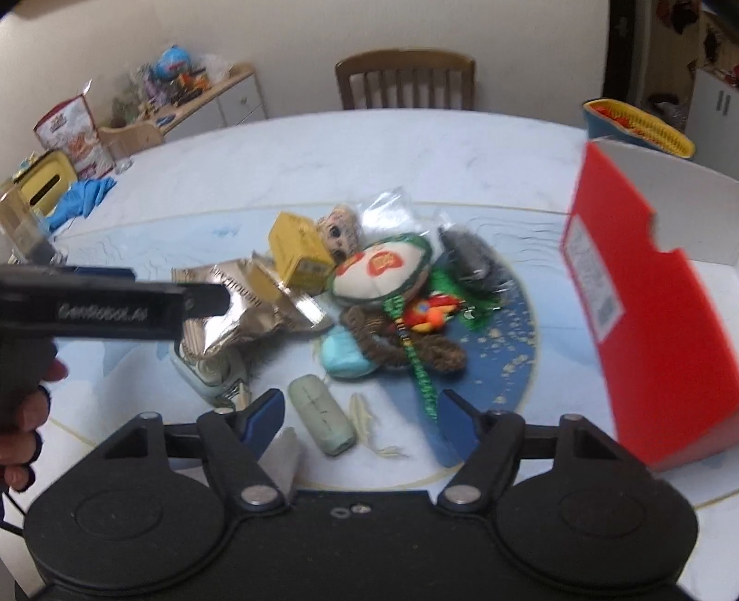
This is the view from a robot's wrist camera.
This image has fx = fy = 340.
Need to know the nearer one: the spot at pixel (298,67) or the spot at pixel (325,322). Answer: The spot at pixel (325,322).
the depth at the spot at pixel (533,94) in millimeters? Answer: 933 millimetres.
What's the distance from my viewpoint to the spot at pixel (184,54) in millimeters? Answer: 853 millimetres.
What is the distance between the camera and the spot at pixel (361,26) in millimeters? Answer: 844 millimetres.
Which is nearer to the camera, would you say: the spot at pixel (222,41) or the spot at pixel (433,189)? Answer: The spot at pixel (433,189).
Please determine how far apart the spot at pixel (361,26) and the spot at pixel (325,322) are. (in millimeters) Answer: 1138 millimetres.
